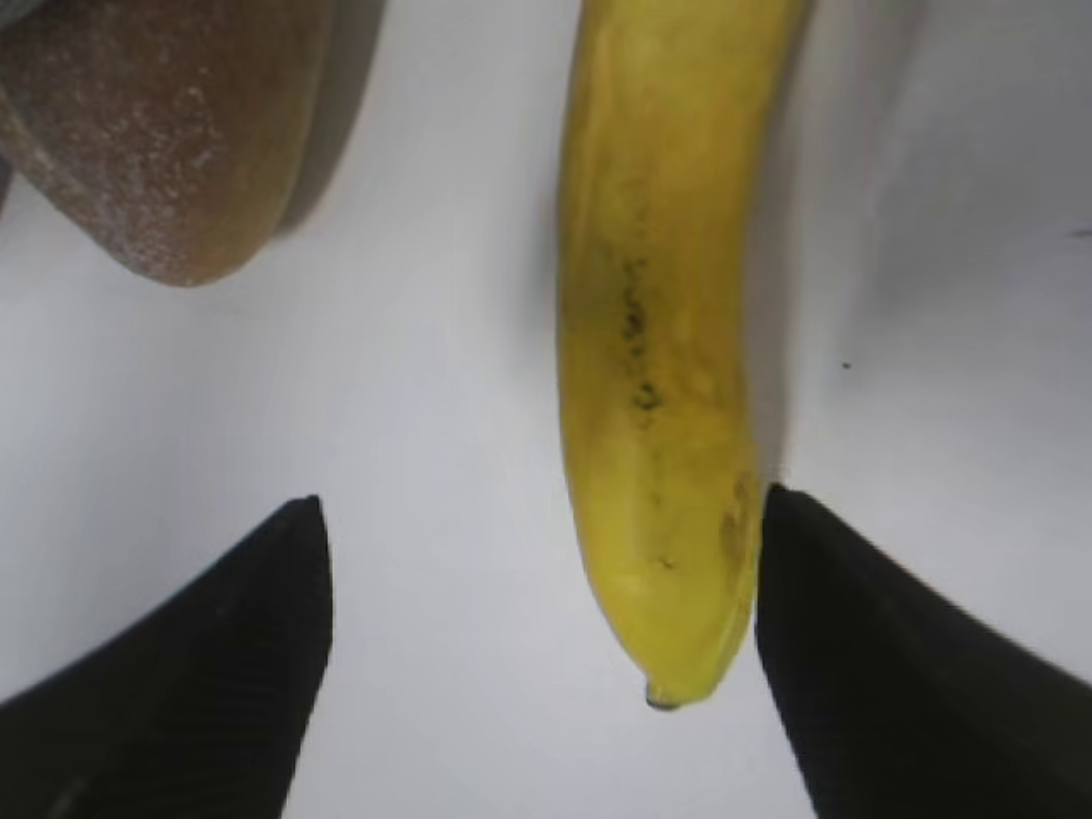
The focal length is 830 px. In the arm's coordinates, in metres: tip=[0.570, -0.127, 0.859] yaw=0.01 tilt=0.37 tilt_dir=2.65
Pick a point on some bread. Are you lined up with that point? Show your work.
Bread: at (173, 139)
Where the gripper would land: (594, 478)
Error right in the picture ≈ -0.071 m
Error up in the picture ≈ 0.059 m
Picture right, in the arm's axes = (cos(yaw), sin(yaw)) = (cos(0.01), sin(0.01)) = (1.000, 0.010)
Picture up, in the arm's axes = (-sin(yaw), cos(yaw)) = (-0.010, 1.000)
Move = error right × picture right + error up × picture up = -0.071 × (1.000, 0.010) + 0.059 × (-0.010, 1.000) = (-0.072, 0.058) m
New position = tip + move = (0.570, -0.127) + (-0.072, 0.058) = (0.498, -0.069) m
Length of the move = √((-0.072)² + 0.058²) = 0.092 m
Lined up (within 0.02 m)? 0.092 ≥ 0.02, so no
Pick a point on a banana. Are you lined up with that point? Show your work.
Banana: at (666, 342)
Where the gripper would land: (594, 478)
Error right in the picture ≈ 0.012 m
Error up in the picture ≈ 0.026 m
Picture right, in the arm's axes = (cos(yaw), sin(yaw)) = (cos(0.01), sin(0.01)) = (1.000, 0.010)
Picture up, in the arm's axes = (-sin(yaw), cos(yaw)) = (-0.010, 1.000)
Move = error right × picture right + error up × picture up = 0.012 × (1.000, 0.010) + 0.026 × (-0.010, 1.000) = (0.012, 0.026) m
New position = tip + move = (0.570, -0.127) + (0.012, 0.026) = (0.582, -0.101) m
Length of the move = √(0.012² + 0.026²) = 0.029 m
Lined up (within 0.02 m)? 0.029 ≥ 0.02, so no
